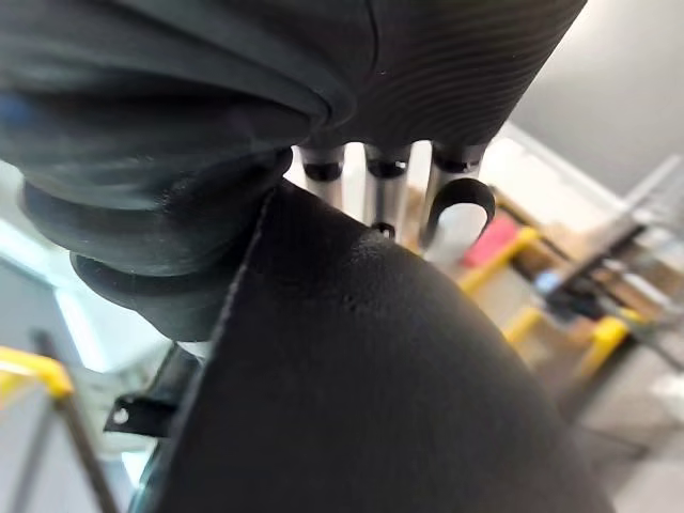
I'm trying to tell which is farther from the camera, the spot at x=321, y=21 or the spot at x=179, y=332. Use a full sentence. Depth comparison of the spot at x=321, y=21 and the spot at x=179, y=332: the farther is the spot at x=179, y=332.
What's the z-distance of the spot at x=431, y=344 from the camera? Use a full sentence. Along the camera's viewing axis, the spot at x=431, y=344 is 6.1 centimetres out.
From this vantage point, how far off is the spot at x=202, y=348? Use a full sentence. Measured from the camera, the spot at x=202, y=348 is 8.5 centimetres away.
What's the range from the camera to the spot at x=439, y=307? Use a full sentence. The z-distance from the camera to the spot at x=439, y=307 is 7.1 centimetres.
Judge whether the spot at x=323, y=248 lies more than 20 centimetres away from the camera. (yes/no) No.
Tell me the distance between the camera and the spot at x=407, y=299. Use a full sentence. The camera is separated from the spot at x=407, y=299 by 6.7 centimetres.
